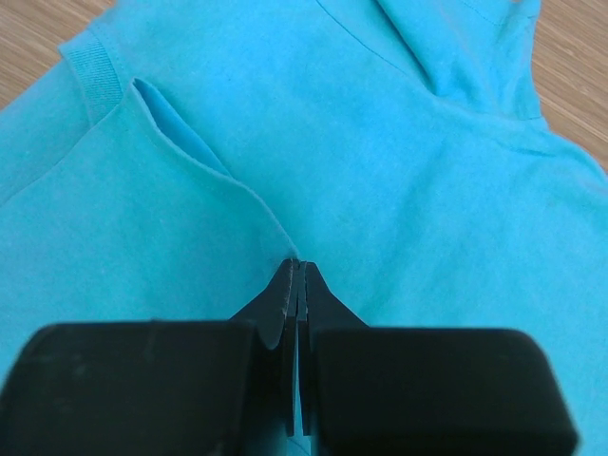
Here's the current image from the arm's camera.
Input: Range to the point at (299, 84)?
Output: It's roughly 194 millimeters from the lens.
Input: In this image, which is closer: the point at (541, 181) or the point at (133, 102)?
Output: That would be the point at (133, 102).
Input: distance the point at (133, 102) and the point at (93, 179)
Output: Straight line: 38 millimeters.
Input: Are the camera and the point at (448, 124) separated by more than 100 millimeters?
Output: Yes
Input: What's the camera's distance to the point at (363, 103)?
Output: 200 millimeters from the camera.
Input: What is the Euclidean distance between the point at (541, 181) and the point at (299, 84)?
Output: Approximately 149 millimeters.
Input: How far away from the viewer does the point at (93, 179) sit?
Output: Depth: 158 millimeters.
Input: I need the actual distance from the point at (448, 124) to the point at (77, 228), not the on-screen one.
Output: About 192 millimeters apart.
